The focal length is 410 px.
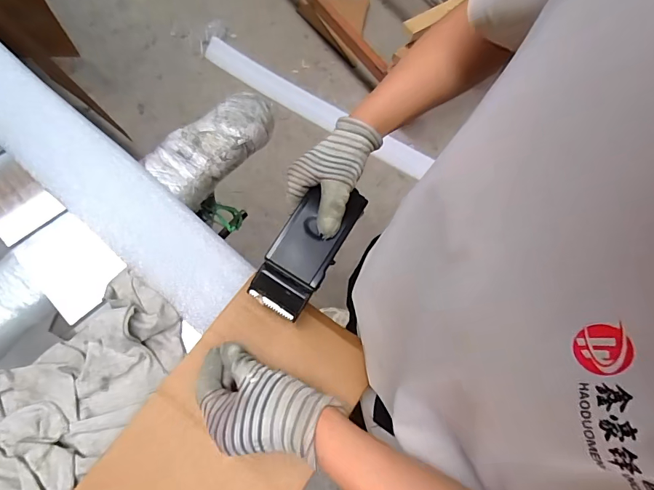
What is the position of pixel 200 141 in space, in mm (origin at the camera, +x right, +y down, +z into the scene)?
(-179, -147, 568)

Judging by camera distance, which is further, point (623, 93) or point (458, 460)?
point (458, 460)

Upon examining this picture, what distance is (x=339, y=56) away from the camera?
183.4cm

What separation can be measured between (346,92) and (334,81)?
0.072 metres

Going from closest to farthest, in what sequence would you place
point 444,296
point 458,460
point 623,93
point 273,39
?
point 623,93 → point 444,296 → point 458,460 → point 273,39

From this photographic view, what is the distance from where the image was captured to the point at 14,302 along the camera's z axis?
1.510ft

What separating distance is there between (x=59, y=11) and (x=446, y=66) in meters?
1.940

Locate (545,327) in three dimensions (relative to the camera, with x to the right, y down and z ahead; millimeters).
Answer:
(110, 42, 211)

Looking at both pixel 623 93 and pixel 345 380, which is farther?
pixel 345 380

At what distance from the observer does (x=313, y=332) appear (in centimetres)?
43.6

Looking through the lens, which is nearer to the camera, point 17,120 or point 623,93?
point 623,93

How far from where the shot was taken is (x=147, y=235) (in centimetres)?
46.8

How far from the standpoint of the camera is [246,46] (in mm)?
1672

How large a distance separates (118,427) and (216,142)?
374 millimetres

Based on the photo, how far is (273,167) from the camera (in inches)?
62.94

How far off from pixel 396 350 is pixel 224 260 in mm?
226

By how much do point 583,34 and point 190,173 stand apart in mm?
462

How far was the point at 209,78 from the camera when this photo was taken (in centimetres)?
176.3

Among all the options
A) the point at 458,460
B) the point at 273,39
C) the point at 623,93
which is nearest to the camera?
the point at 623,93

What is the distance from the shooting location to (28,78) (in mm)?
513

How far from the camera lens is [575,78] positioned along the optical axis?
22.2 cm

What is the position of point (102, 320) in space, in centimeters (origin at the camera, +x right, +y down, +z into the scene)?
(-23.1, 7.8, 41.0)

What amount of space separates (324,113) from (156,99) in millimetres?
696
